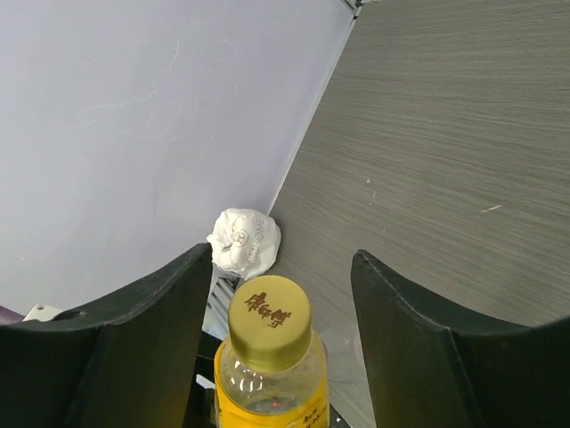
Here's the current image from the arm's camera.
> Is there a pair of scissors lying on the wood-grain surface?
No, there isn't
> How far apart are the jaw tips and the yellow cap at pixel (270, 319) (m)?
0.033m
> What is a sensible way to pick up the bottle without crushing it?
Grip its sides gently
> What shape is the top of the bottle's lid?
The top of the lid is round.
